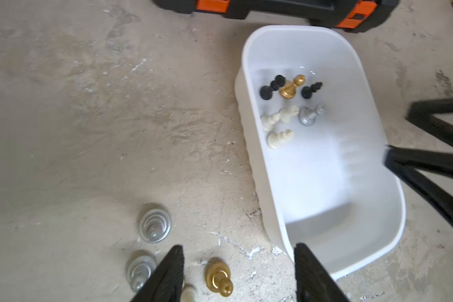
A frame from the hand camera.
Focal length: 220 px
Which side edge, right or left, would the white storage box seen at (x=328, y=190) leave the frame through if it took the longest horizontal path out?
left

Moving the white storage box seen at (x=328, y=190) the greatest distance sideways to touch a side border, which border, right or left, would it touch?
left

